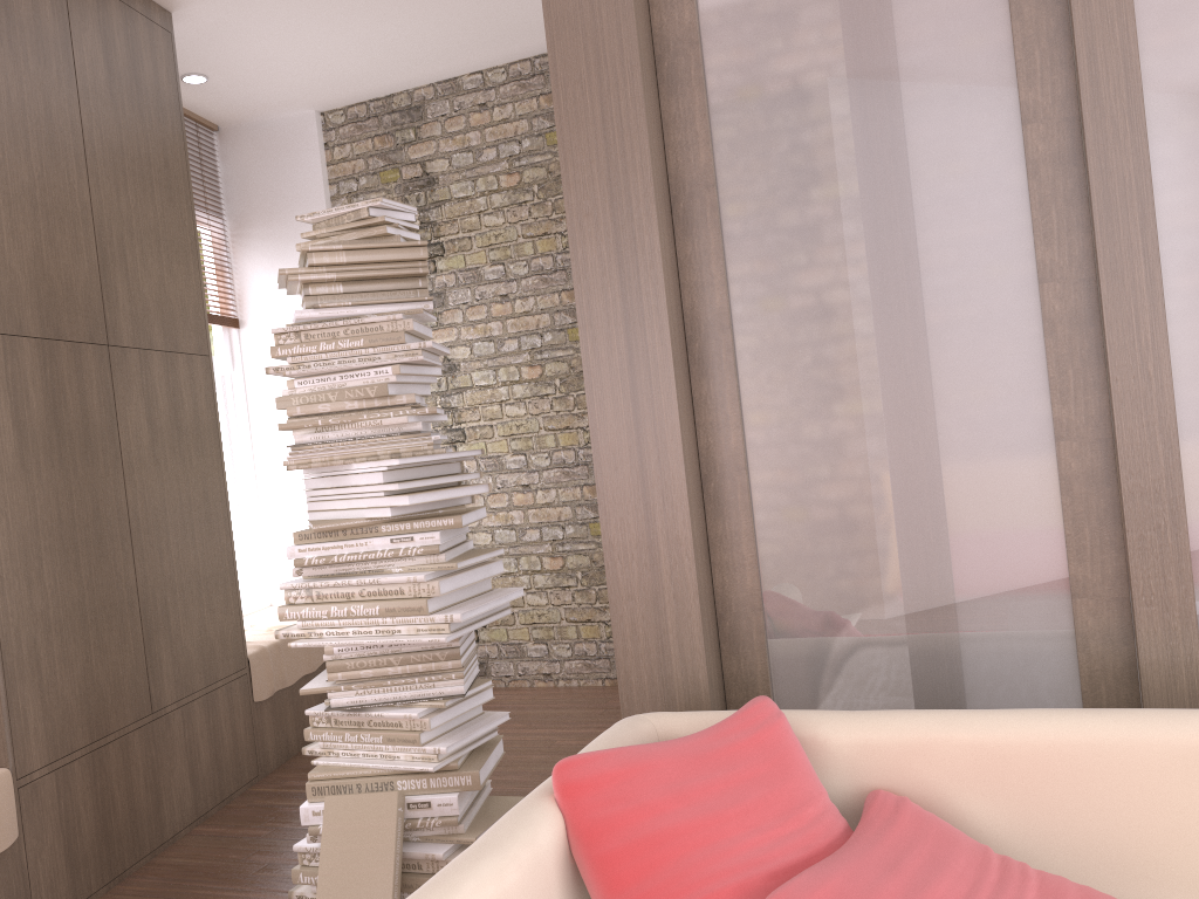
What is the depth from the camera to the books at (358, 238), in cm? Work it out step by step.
Edge pixels: (296, 250), (417, 231)
True size across the line of sight ≈ 37.8 cm
Size in the image = √((417 − 296)² + (250 − 231)²) = 122 px
Focal length ≈ 1040 px
Distance = focal length × true size ÷ size in the image = 1040 × 37.8 ÷ 122 = 322.2 cm
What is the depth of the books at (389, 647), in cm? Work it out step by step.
Edge pixels: (324, 652), (467, 640)
True size across the line of sight ≈ 44.2 cm
Size in the image = √((467 − 324)² + (652 − 640)²) = 144 px
Distance = focal length × true size ÷ size in the image = 1040 × 44.2 ÷ 144 = 319.2 cm
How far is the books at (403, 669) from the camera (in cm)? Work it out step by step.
Edge pixels: (330, 680), (476, 653)
True size across the line of sight ≈ 45.9 cm
Size in the image = √((476 − 330)² + (680 − 653)²) = 148 px
Distance = focal length × true size ÷ size in the image = 1040 × 45.9 ÷ 148 = 322.5 cm
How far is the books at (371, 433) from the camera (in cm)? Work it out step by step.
Edge pixels: (295, 440), (432, 425)
True size across the line of sight ≈ 43.0 cm
Size in the image = √((432 − 295)² + (440 − 425)²) = 138 px
Distance = focal length × true size ÷ size in the image = 1040 × 43.0 ÷ 138 = 324.1 cm
